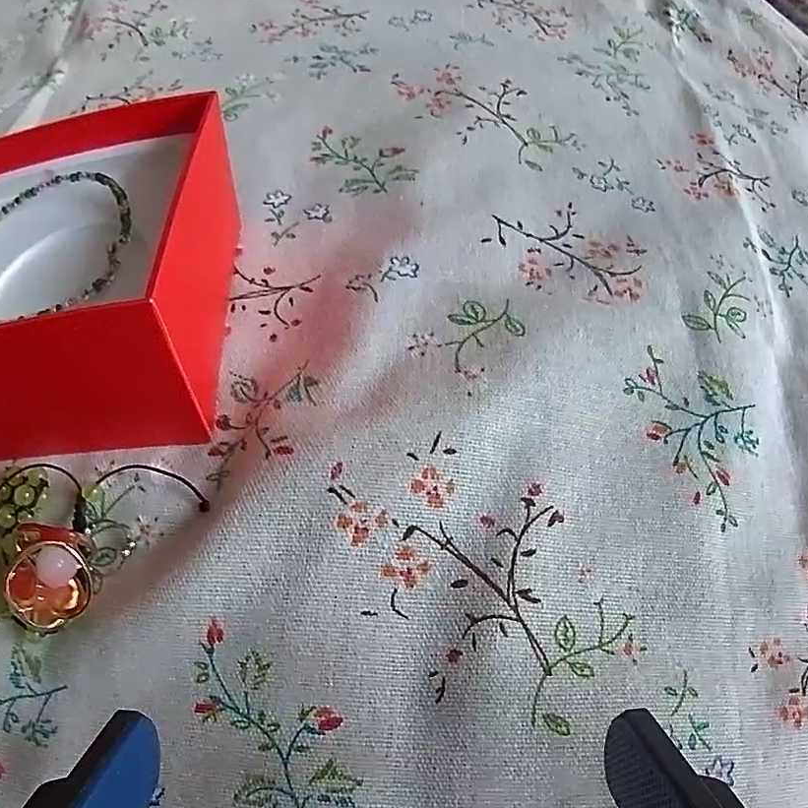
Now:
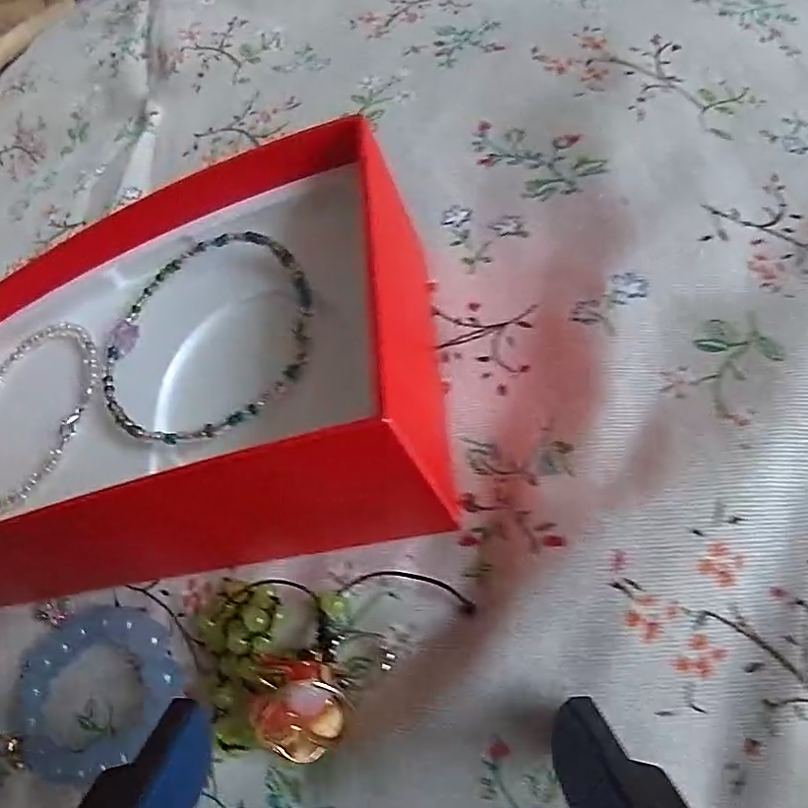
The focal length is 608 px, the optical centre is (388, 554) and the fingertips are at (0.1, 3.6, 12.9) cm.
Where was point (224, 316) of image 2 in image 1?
[60, 238]
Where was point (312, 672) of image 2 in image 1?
[57, 534]
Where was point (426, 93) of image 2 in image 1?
[289, 97]
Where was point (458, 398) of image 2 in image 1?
[235, 340]
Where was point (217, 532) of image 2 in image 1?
[6, 415]
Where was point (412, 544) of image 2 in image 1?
[168, 450]
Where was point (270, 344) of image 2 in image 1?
[88, 263]
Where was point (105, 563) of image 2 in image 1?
out of view
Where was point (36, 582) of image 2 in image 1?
out of view
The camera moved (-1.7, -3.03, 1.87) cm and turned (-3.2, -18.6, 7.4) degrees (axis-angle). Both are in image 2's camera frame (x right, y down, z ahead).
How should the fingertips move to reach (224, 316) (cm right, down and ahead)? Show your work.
Match in image 1: (60, 238)
Lens distortion: too large to triangulate
Depth by eye ≈ 14.3 cm
Right of the camera ≈ -4.2 cm
Down from the camera ≈ -6.1 cm
From the fingertips = (right, down, depth) - fingertips = (-4.2, -6.1, 14.3) - (0.1, 3.6, 12.9) = (-4.3, -9.7, 1.4) cm
Between the fingers? no
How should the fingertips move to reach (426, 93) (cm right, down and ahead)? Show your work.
Match in image 1: (289, 97)
Lens distortion: too large to triangulate
Depth by eye ≈ 18.2 cm
Right of the camera ≈ 1.4 cm
Down from the camera ≈ -17.5 cm
From the fingertips = (right, down, depth) - fingertips = (1.4, -17.5, 18.2) - (0.1, 3.6, 12.9) = (1.3, -21.1, 5.3) cm
Between the fingers? no
